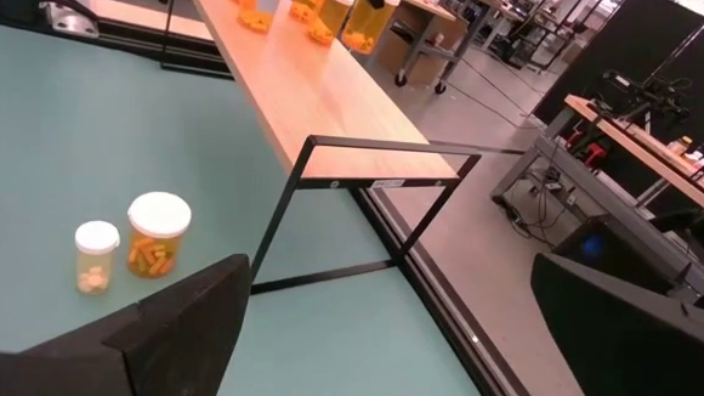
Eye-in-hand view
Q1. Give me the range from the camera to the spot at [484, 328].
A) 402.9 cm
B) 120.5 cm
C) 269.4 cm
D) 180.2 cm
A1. D

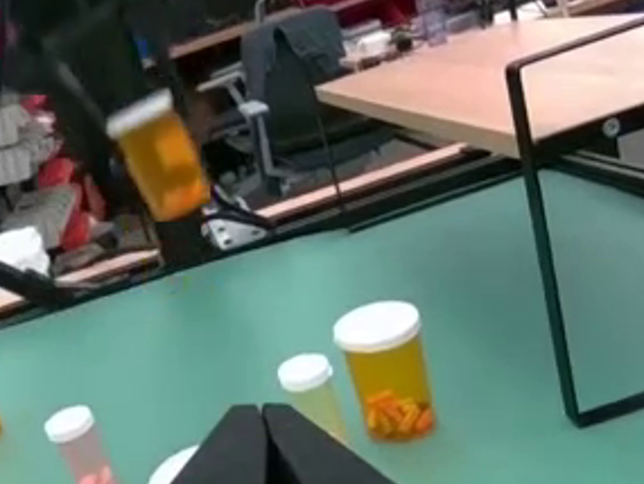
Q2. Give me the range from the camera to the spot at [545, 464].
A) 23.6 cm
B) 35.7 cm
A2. B

